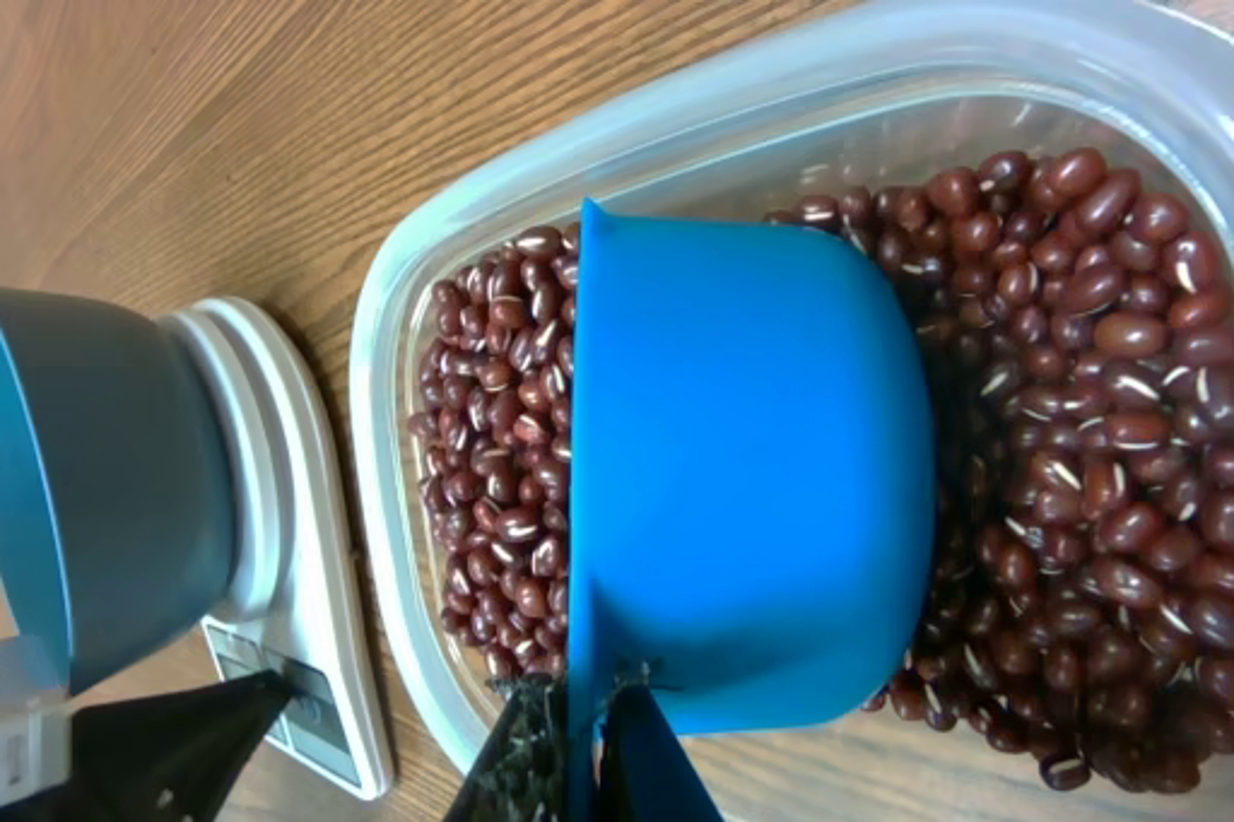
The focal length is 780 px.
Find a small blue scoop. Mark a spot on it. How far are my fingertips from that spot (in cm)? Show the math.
Where the fingertips would meet: at (604, 717), depth ≈ 9.5 cm
Small blue scoop: at (753, 420), depth ≈ 9.1 cm
Ahead = object depth − fingertip depth = 9.1 − 9.5 = -0.4 cm
Right of the fingertips ≈ 1.7 cm
Down from the fingertips ≈ -3.6 cm
Distance = √(ahead² + right² + down²) = √((-0.4)² + 1.7² + (-3.6)²) = 4.0 cm
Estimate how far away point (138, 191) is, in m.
0.451
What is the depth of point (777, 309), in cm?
9.7
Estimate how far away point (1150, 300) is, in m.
0.095
